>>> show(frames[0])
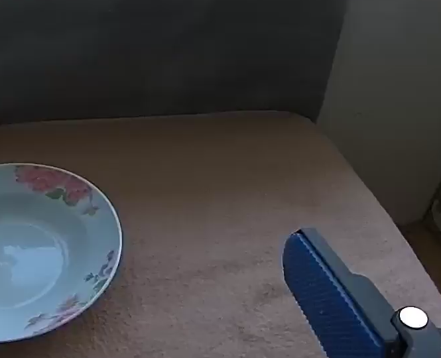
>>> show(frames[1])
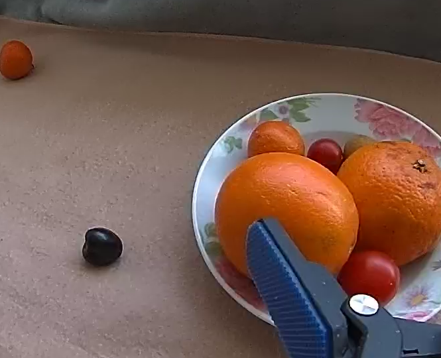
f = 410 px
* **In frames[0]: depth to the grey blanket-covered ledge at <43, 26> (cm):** 33.9
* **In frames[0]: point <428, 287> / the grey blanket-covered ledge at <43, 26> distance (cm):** 42.4
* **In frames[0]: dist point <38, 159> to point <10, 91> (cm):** 7.6
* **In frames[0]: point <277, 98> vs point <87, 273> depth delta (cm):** 20.9
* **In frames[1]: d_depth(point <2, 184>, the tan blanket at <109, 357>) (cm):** 8.4
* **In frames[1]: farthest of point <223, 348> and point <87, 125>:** point <87, 125>
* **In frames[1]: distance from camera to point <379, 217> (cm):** 19.8
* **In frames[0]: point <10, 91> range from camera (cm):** 36.8
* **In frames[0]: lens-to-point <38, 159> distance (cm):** 37.6
